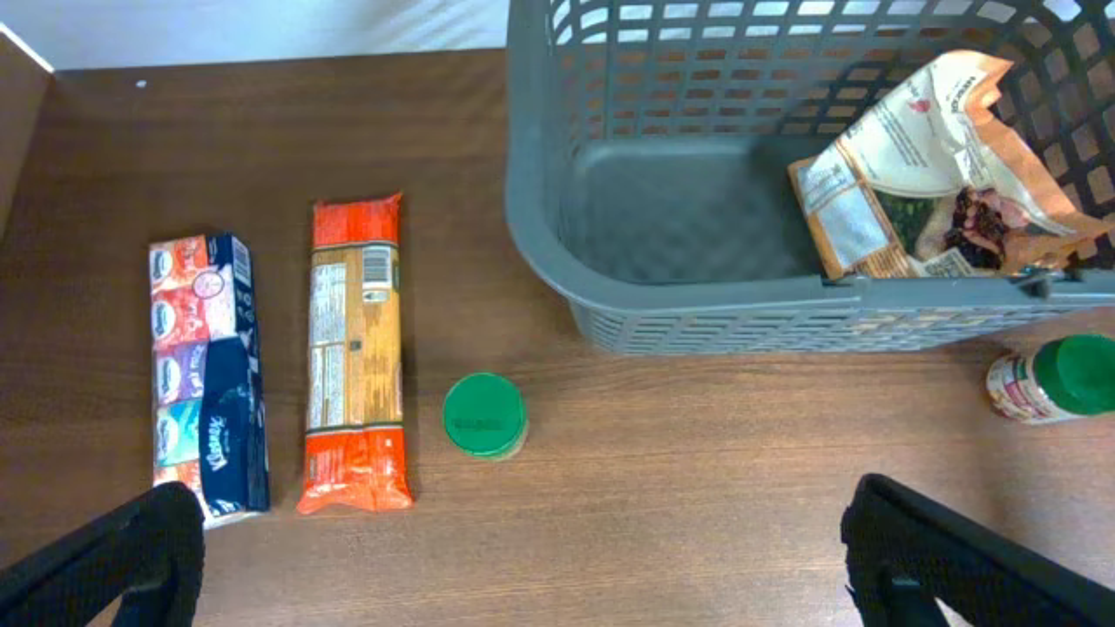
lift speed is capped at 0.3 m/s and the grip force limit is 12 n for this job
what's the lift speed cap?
0.3 m/s
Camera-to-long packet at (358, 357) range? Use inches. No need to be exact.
~21 in
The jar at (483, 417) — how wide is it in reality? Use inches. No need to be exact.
~3 in
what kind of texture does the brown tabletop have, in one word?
woodgrain
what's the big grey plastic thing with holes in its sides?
a basket
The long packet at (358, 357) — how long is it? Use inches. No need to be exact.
~12 in
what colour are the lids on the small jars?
the lids are green.
